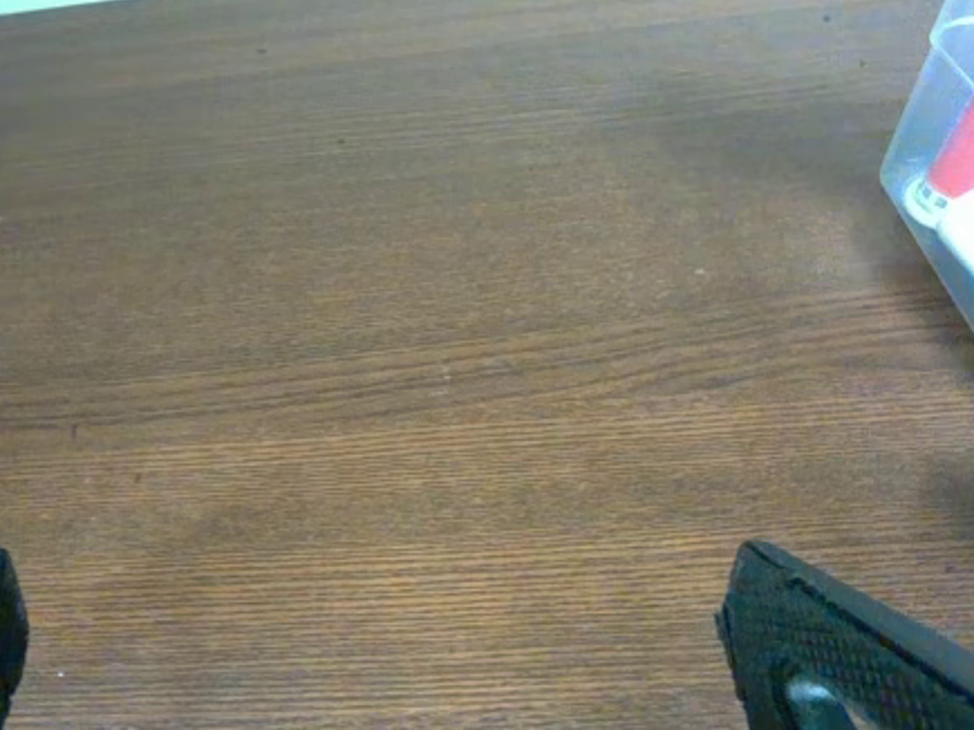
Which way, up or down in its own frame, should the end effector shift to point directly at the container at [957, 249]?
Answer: down
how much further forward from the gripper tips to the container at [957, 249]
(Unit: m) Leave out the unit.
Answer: 0.187
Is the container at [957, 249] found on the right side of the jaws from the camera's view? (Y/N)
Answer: Y
